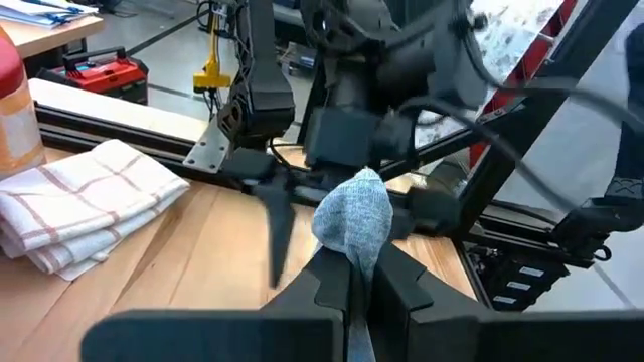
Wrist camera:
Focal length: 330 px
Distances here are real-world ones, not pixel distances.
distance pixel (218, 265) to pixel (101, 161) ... 0.209 m
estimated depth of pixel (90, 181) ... 0.382 m
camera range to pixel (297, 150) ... 0.633 m
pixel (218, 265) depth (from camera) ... 0.380 m
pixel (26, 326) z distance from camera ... 0.274 m
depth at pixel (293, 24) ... 0.836 m
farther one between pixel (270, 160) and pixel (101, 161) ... pixel (101, 161)
